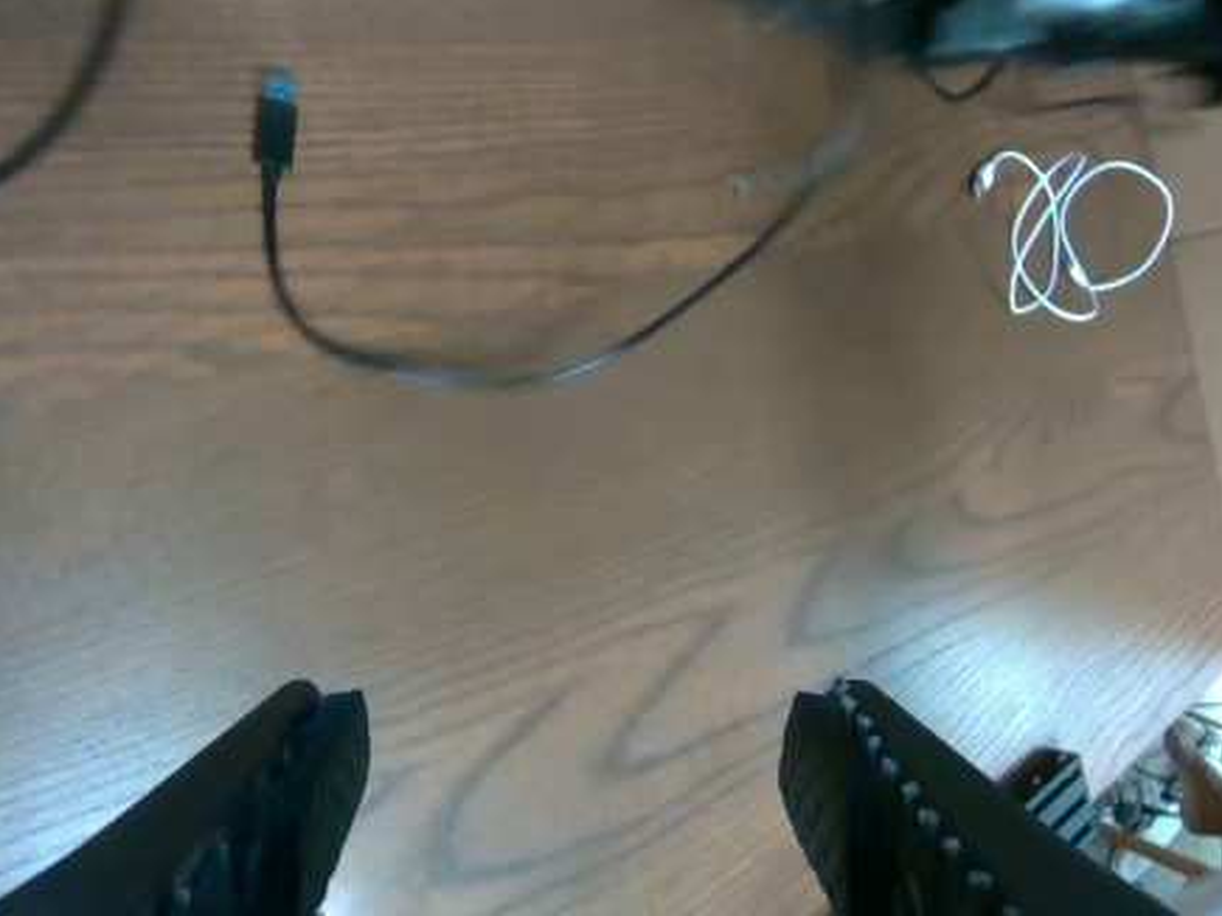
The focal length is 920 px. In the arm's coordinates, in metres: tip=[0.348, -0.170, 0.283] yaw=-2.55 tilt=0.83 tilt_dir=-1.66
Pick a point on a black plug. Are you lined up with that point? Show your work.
Black plug: pixel (279, 110)
Where the gripper would land if lowered straight down: (126, 600)
Offset right in the picture ≈ 0.041 m
Offset up in the picture ≈ 0.200 m
Picture right, in the arm's axes = (cos(yaw), sin(yaw)) = (cos(-2.55), sin(-2.55)) = (-0.830, -0.558)
Picture up, in the arm's axes = (-sin(yaw), cos(yaw)) = (0.558, -0.830)
Move = offset right × picture right + offset up × picture up = 0.041 × (-0.830, -0.558) + 0.200 × (0.558, -0.830) = (0.078, -0.189) m
New position = tip + move = (0.348, -0.170) + (0.078, -0.189) = (0.426, -0.359) m
Distance to move = √(0.078² + (-0.189)²) = 0.204 m
Lined up (within 0.02 m)? 0.204 ≥ 0.02, so no
